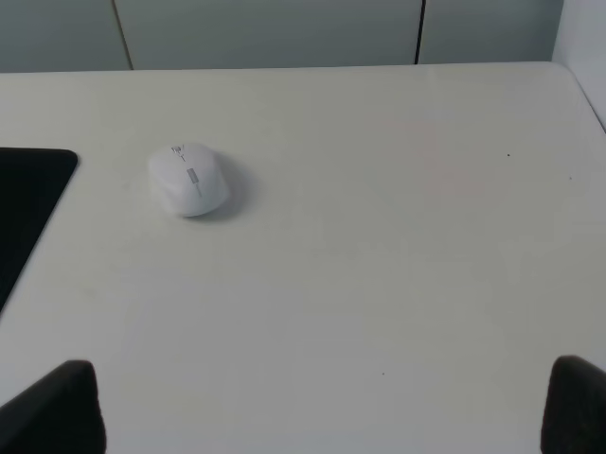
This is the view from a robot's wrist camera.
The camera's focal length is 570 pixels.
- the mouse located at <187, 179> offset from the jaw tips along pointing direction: 354 mm
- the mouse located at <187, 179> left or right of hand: left
